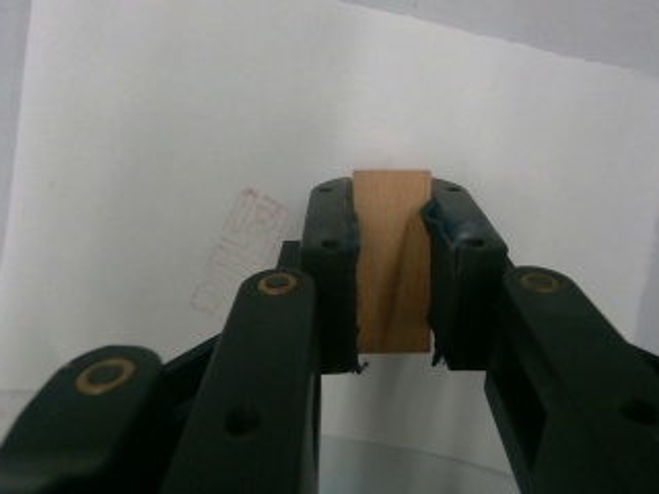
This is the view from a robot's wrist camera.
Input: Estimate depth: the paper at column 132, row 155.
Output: 10.9 centimeters.
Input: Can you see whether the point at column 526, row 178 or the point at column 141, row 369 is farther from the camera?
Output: The point at column 526, row 178.
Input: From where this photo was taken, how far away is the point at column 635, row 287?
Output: 10.5 centimeters.
